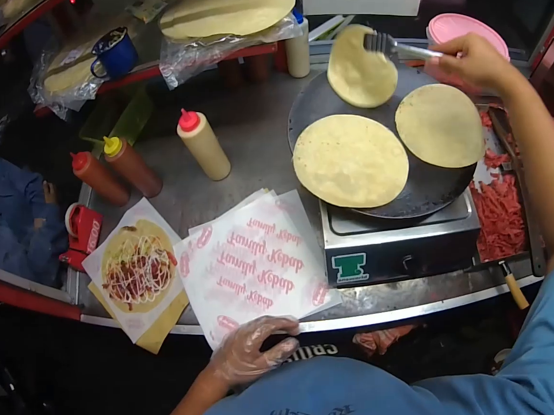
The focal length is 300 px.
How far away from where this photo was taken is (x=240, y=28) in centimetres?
39.1

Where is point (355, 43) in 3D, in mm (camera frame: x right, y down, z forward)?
(129, -286, 444)

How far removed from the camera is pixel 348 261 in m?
0.463

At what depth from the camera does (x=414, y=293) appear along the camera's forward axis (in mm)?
501

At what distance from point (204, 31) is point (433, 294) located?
2.023ft

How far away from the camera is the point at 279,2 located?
1.333 feet

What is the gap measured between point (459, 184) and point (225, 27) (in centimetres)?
44.7

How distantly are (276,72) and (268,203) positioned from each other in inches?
15.19

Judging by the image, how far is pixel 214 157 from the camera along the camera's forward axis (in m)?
0.577

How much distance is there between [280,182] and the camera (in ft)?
2.058

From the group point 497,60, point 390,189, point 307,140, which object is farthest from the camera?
point 307,140

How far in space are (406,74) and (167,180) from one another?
1.934ft

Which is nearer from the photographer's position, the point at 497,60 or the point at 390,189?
the point at 497,60

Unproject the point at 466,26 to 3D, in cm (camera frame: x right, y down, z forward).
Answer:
(45.5, -45.1, 51.3)

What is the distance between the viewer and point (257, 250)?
58.0cm

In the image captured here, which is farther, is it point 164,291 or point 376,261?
point 164,291

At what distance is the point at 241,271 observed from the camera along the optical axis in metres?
0.569

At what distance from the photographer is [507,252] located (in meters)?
0.437

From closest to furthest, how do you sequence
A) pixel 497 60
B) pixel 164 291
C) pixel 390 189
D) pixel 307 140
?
1. pixel 497 60
2. pixel 390 189
3. pixel 307 140
4. pixel 164 291

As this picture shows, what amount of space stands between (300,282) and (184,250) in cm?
25.4

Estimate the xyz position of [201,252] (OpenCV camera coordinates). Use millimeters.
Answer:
(-158, 93, 596)

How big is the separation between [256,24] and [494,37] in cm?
58.4
